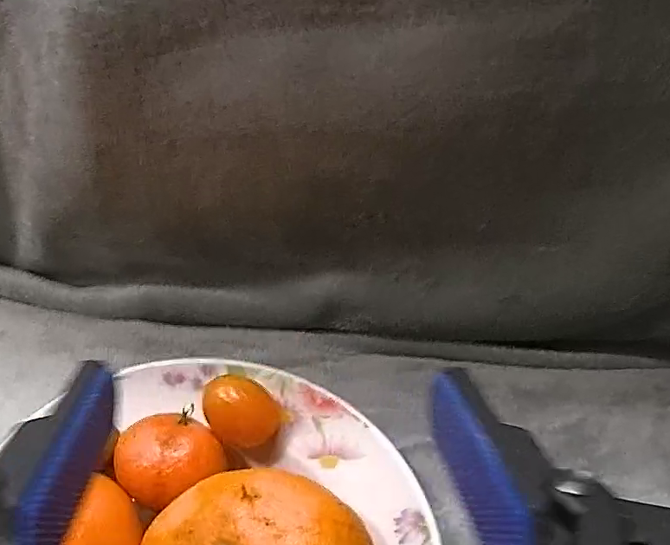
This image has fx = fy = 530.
farther target (point (628, 309), point (666, 61)): point (628, 309)
d(point (306, 275), point (567, 307)): 11.6 centimetres
measured distance point (301, 421) to point (546, 89): 14.2 centimetres
point (301, 421) depth (from camera): 19.1 centimetres
line length point (276, 486) to point (628, 309): 16.0 centimetres
point (546, 89) camera distance: 15.1 centimetres
range to point (567, 307): 21.1 centimetres
